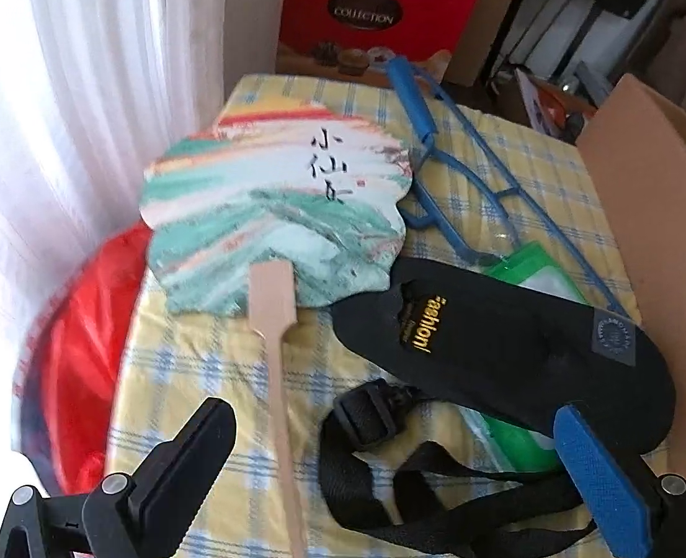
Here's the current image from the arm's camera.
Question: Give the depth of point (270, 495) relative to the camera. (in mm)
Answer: roughly 165 mm

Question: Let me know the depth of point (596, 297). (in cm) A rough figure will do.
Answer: roughly 25 cm

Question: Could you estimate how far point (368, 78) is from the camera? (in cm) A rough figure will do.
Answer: roughly 61 cm

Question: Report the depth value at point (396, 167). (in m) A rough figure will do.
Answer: roughly 0.27 m

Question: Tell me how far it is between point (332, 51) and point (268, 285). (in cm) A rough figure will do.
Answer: roughly 52 cm

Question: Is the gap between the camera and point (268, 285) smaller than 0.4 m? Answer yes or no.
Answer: yes

